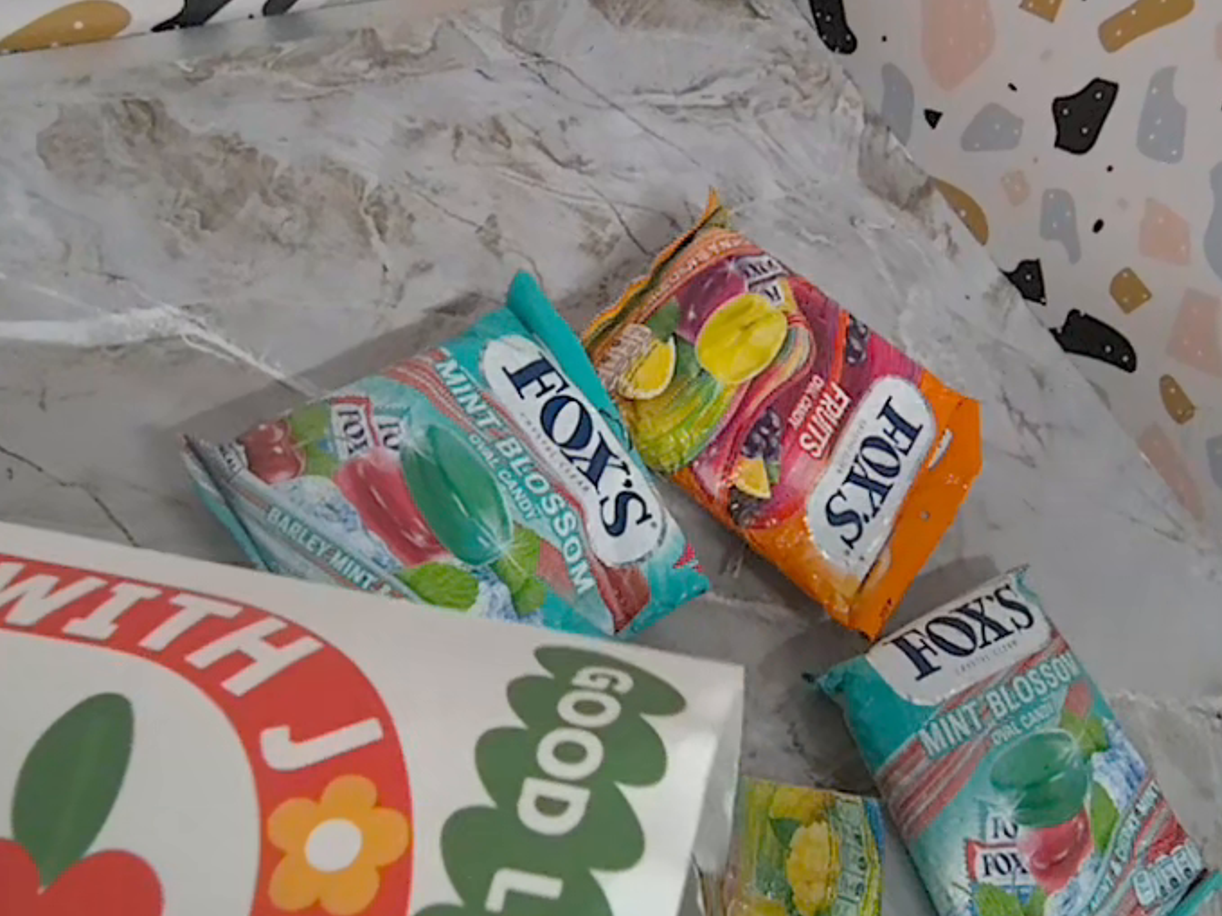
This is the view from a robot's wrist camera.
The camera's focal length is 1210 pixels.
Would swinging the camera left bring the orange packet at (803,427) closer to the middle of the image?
no
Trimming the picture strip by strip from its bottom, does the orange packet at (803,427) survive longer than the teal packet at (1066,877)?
yes
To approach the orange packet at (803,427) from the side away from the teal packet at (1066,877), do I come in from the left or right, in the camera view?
left
